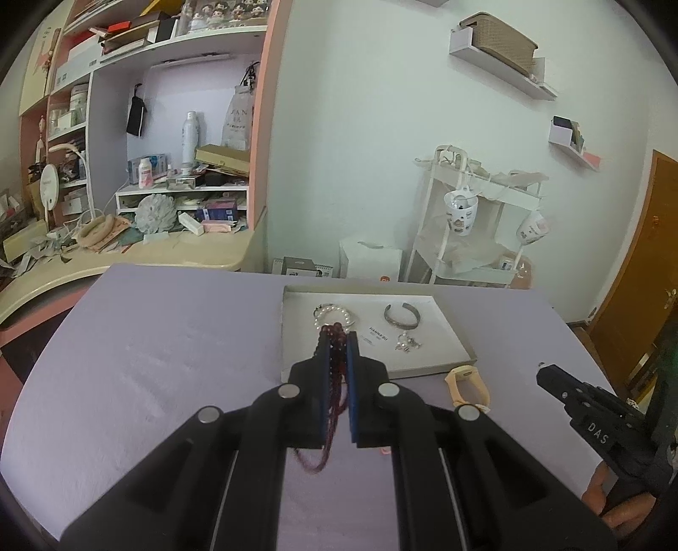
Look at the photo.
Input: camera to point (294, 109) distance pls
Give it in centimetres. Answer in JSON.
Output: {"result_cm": 73}
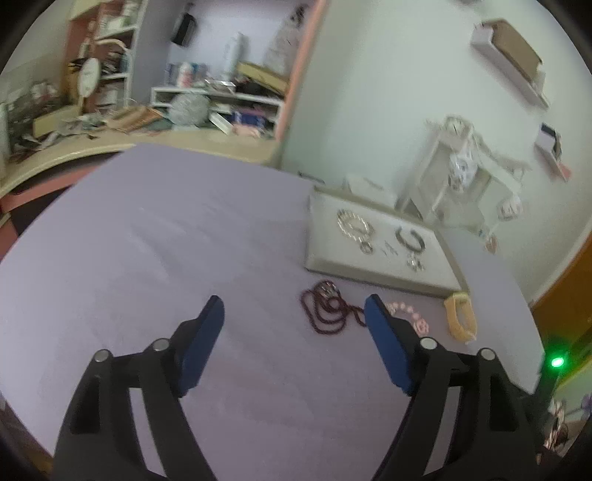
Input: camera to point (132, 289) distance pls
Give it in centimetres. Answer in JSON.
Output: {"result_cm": 19}
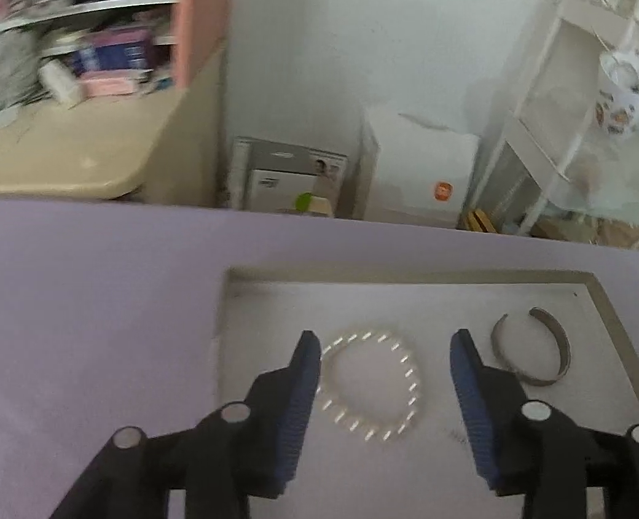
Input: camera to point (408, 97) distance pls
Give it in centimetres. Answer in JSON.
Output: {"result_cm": 70}
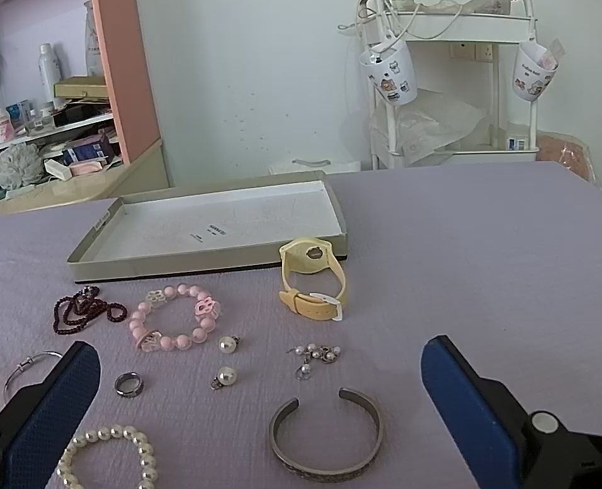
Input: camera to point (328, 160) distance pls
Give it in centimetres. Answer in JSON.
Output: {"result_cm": 106}
